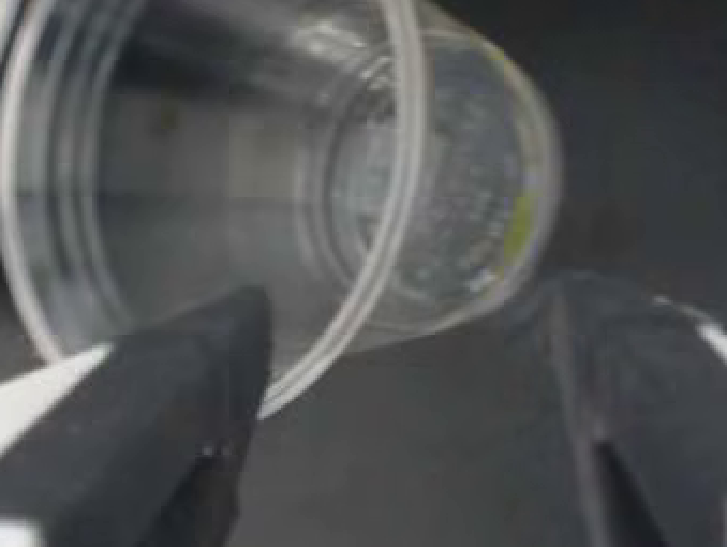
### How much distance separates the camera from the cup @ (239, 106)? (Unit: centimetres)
Estimated at 27.2 centimetres.

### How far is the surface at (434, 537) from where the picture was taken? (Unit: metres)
That's 0.265 metres.

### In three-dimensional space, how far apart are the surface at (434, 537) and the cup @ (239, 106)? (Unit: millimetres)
roughly 93 millimetres

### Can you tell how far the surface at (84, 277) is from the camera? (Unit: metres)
0.243 metres or so.

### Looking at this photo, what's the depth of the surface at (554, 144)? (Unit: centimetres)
Roughly 25.6 centimetres.

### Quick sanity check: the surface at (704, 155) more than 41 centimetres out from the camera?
No

